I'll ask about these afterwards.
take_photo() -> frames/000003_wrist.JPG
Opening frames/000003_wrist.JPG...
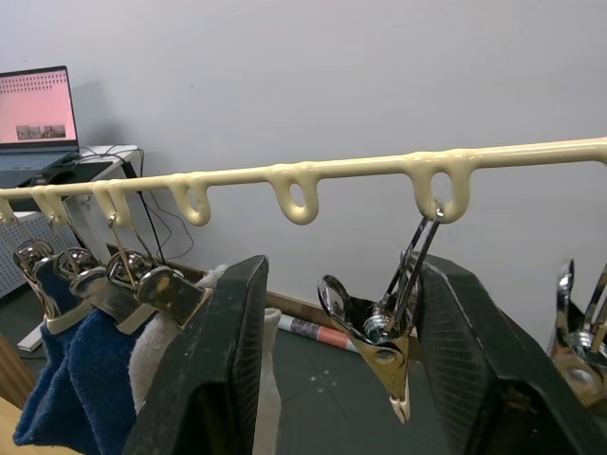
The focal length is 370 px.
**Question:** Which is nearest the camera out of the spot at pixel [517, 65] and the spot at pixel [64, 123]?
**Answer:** the spot at pixel [517, 65]

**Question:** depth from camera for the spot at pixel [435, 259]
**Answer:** 3.5 inches

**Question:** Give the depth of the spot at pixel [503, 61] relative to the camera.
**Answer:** 25.9 inches

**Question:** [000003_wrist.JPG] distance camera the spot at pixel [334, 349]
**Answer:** 45.8 inches

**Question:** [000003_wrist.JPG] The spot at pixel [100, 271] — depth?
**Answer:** 5.8 inches

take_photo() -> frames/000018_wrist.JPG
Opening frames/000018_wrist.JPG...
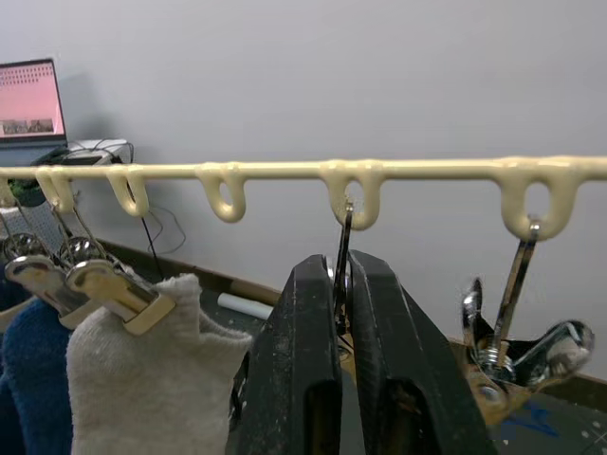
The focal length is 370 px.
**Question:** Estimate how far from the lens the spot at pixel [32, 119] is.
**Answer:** 40.4 inches

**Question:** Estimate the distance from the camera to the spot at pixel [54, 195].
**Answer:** 5.2 inches

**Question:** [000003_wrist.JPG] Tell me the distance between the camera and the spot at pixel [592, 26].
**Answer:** 23.0 inches

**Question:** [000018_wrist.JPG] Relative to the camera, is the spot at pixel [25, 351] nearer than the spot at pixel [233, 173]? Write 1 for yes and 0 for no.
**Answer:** 0

